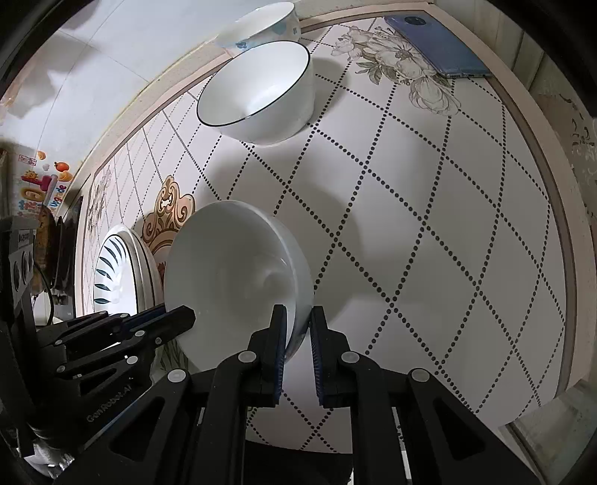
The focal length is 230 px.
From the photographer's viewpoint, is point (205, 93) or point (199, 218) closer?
point (199, 218)

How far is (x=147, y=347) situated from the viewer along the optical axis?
0.356ft

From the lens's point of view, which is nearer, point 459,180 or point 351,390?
point 351,390

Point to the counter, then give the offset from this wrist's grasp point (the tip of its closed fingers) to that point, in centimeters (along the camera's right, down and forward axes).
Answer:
(428,223), offset (9.4, -5.8, 1.7)

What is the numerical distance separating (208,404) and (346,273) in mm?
131

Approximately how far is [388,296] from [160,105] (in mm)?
498

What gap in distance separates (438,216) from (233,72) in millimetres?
237

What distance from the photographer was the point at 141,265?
0.616ft

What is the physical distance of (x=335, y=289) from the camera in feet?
0.547

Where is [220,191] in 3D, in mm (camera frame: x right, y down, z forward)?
(-79, -64, 220)

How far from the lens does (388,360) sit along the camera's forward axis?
0.476 ft

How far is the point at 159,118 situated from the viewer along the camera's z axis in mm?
314

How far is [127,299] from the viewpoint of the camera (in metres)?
0.243

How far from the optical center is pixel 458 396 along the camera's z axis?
118 mm

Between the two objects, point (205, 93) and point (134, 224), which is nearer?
point (205, 93)

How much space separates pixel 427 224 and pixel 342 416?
0.163 metres

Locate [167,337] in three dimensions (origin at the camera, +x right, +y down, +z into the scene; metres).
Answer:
(-0.089, 0.057, 0.132)

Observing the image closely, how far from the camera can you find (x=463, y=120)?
0.138 meters

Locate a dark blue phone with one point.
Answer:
(436, 46)
